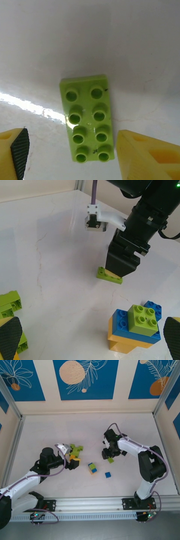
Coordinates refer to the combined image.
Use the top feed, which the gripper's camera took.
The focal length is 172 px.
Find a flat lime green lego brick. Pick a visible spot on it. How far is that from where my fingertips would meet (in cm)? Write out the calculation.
Where the fingertips would meet: pixel (72, 136), depth ≈ 9.4 cm
Flat lime green lego brick: pixel (87, 119), depth ≈ 11.6 cm
Ahead = object depth − fingertip depth = 11.6 − 9.4 = 2.2 cm
Right of the fingertips ≈ 1.1 cm
Down from the fingertips ≈ -0.4 cm
Total distance = √(ahead² + right² + down²) = √(2.2² + 1.1² + (-0.4)²) = 2.5 cm
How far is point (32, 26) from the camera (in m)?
0.11
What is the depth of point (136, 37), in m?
0.11
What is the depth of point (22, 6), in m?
0.11
